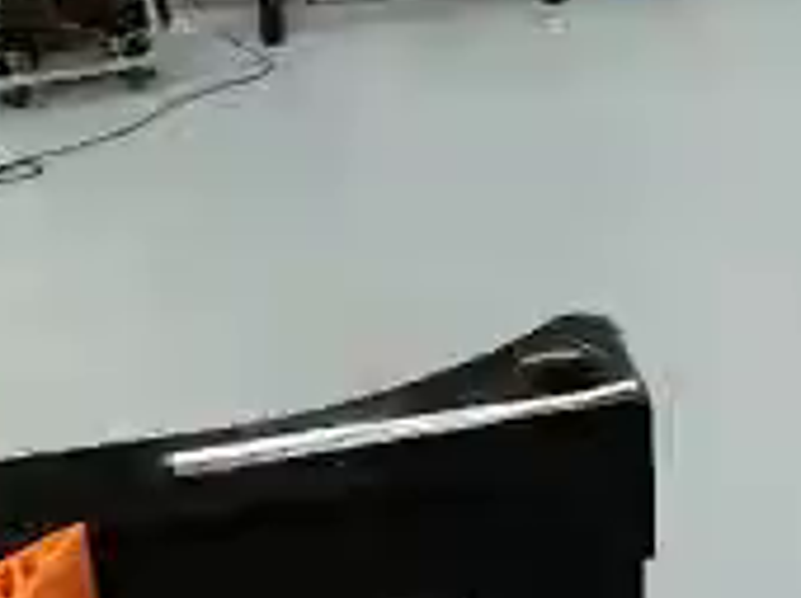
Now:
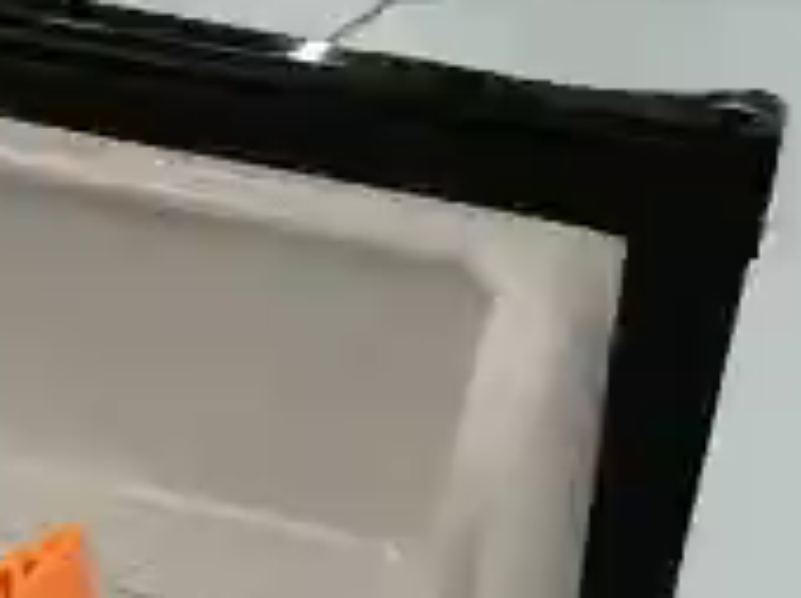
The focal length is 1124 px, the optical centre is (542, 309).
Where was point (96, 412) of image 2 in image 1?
out of view
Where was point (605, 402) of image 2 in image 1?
out of view
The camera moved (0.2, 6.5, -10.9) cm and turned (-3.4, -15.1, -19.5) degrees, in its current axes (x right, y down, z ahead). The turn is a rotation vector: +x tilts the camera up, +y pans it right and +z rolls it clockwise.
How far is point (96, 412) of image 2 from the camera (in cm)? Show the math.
In image 1: out of view, so can't triangulate
Depth ≈ 38.7 cm
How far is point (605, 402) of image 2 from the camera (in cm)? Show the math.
In image 1: out of view, so can't triangulate
Depth ≈ 35.1 cm
